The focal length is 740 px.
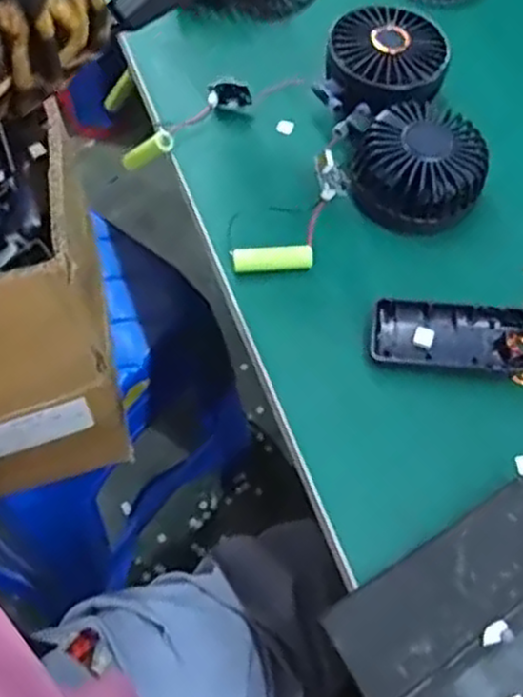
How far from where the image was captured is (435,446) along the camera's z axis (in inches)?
18.09

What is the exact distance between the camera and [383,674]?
0.342 meters

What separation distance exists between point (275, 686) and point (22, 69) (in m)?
0.469

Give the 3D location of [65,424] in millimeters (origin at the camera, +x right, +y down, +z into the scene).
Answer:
(-136, 52, 520)

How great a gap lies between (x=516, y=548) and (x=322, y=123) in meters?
0.318

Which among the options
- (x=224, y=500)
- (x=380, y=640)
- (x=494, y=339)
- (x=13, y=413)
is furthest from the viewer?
(x=224, y=500)

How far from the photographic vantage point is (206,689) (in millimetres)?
534

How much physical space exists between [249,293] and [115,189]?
3.263 feet

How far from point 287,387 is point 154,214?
0.986 meters

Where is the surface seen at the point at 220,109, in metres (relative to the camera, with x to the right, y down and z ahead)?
(-0.030, -0.173, 0.525)

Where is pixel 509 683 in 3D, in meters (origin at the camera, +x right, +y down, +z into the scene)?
(0.115, 0.155, 0.353)

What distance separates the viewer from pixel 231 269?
470mm

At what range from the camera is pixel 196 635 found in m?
0.562

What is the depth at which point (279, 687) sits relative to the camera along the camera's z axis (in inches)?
22.39

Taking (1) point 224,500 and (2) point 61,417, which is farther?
(1) point 224,500

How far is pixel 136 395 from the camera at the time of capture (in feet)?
2.292

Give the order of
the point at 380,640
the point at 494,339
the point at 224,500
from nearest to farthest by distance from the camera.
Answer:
the point at 380,640, the point at 494,339, the point at 224,500

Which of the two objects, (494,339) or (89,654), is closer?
(494,339)

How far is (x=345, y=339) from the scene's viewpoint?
1.562ft

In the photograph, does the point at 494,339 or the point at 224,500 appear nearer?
the point at 494,339

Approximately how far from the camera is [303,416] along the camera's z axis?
0.482 m

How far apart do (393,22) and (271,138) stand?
12.1 centimetres

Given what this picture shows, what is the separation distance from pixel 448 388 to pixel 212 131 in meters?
0.243
